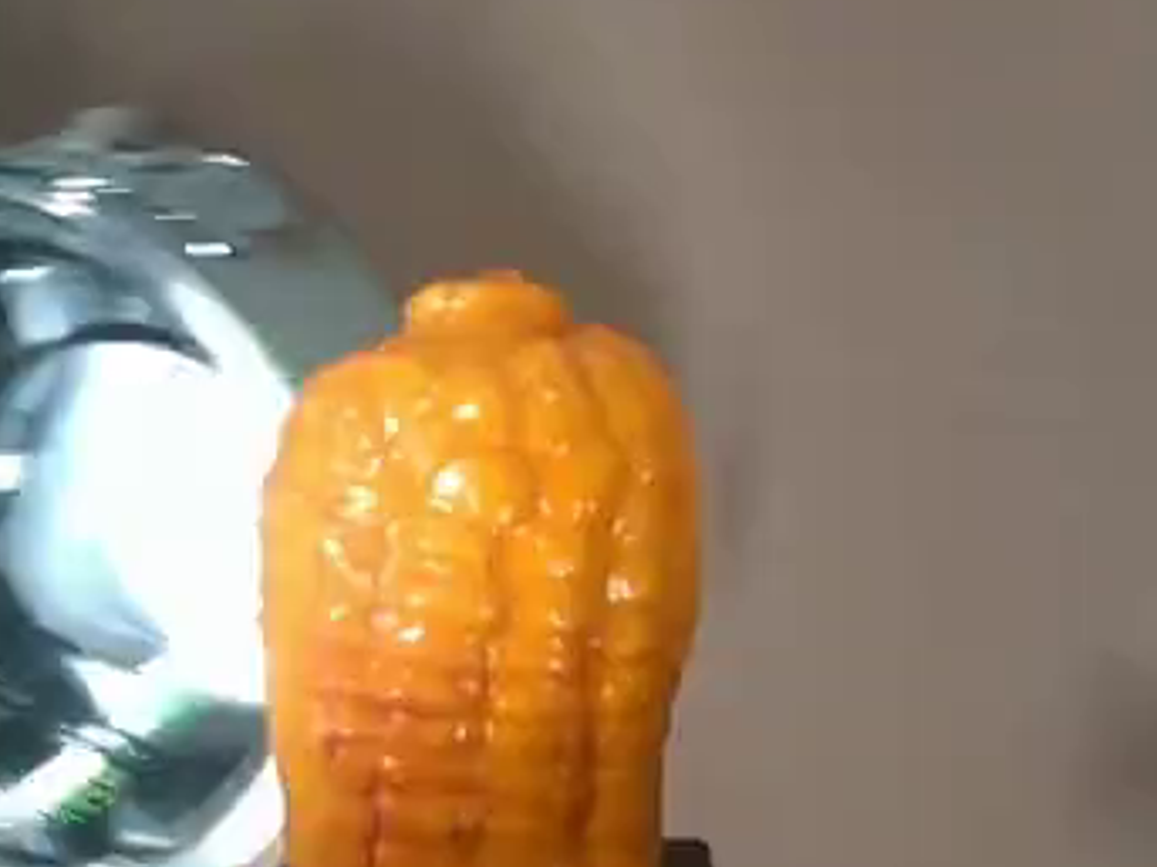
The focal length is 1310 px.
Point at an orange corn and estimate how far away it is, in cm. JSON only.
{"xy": [480, 490], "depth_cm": 11.7}
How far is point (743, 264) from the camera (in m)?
0.46
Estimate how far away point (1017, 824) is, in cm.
48.7
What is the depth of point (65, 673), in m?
0.42
